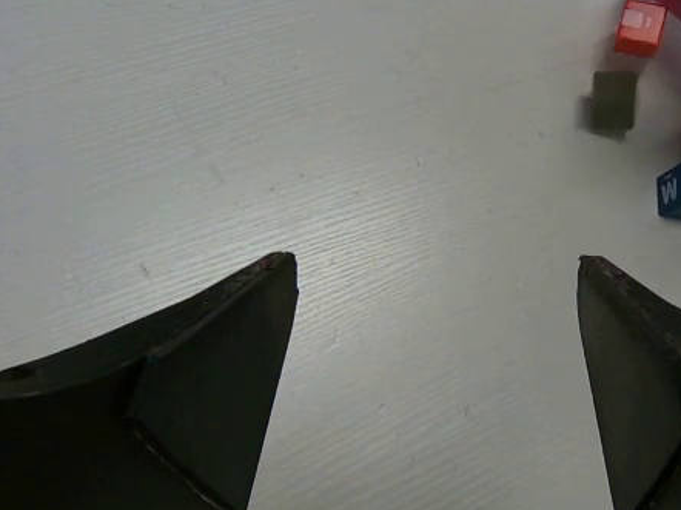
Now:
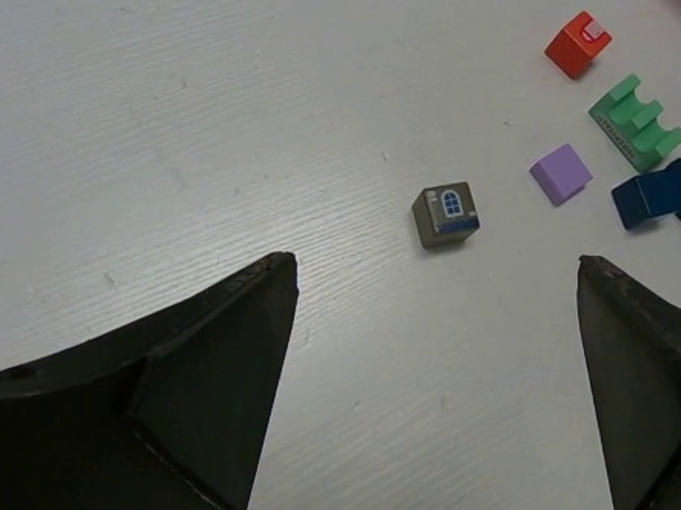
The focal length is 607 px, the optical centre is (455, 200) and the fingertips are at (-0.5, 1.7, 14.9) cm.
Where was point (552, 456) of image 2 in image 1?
[575, 468]
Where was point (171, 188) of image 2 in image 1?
[209, 183]
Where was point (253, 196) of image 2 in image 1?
[287, 194]
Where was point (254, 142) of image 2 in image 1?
[291, 141]
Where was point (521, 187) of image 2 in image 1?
[553, 197]
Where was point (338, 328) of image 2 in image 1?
[365, 330]
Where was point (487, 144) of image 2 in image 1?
[521, 152]
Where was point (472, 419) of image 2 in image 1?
[495, 428]
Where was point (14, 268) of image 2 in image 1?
[54, 255]
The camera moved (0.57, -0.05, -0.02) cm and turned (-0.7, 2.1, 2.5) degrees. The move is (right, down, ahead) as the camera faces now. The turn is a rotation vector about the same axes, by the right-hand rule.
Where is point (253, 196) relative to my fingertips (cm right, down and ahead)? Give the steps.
In image 1: (287, 194)
Lens distortion: small
With the camera's turn undone = (287, 194) rotated by (0.7, -2.1, -2.5) degrees = (263, 194)
Parallax in x = 263 − 253 = 10 px
Pixels from centre = 263 − 455 = -192 px
Depth = (focal length × move right − pixels from centre × move ahead) ÷ parallax = (607 × 0.57 − (-192) × (-0.02)) ÷ 10 = (345.99 − 3.84) ÷ 10 = 342.15 ÷ 10 = 34.2 cm
Right of the camera = (x − centre x) × depth ÷ focal length = (253 − 455) × 34.2 ÷ 607 = -11.4 cm
Down from the camera = (y − centre y) × depth ÷ focal length = (196 − 200) × 34.2 ÷ 607 = -0.2 cm
Offset = (right, down, depth) − fingertips = (-11.4, -0.2, 34.2) − (-0.5, 1.7, 14.9) = (-10.9, -1.9, 19.3) cm
Between the fingers? no
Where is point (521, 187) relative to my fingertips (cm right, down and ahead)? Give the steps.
In image 1: (553, 197)
Lens distortion: small
With the camera's turn undone = (553, 197) rotated by (0.7, -2.1, -2.5) degrees = (530, 186)
Parallax in x = 530 − 521 = 9 px, too small to triangulate
Depth ≈ 40.4 cm
Right of the camera = (x − centre x) × depth ÷ focal length = (521 − 455) × 40.4 ÷ 607 = 4.4 cm
Down from the camera = (y − centre y) × depth ÷ focal length = (187 − 200) × 40.4 ÷ 607 = -0.9 cm
Offset = (right, down, depth) − fingertips = (4.4, -0.9, 40.4) − (-0.5, 1.7, 14.9) = (4.9, -2.6, 25.5) cm
Between the fingers? no
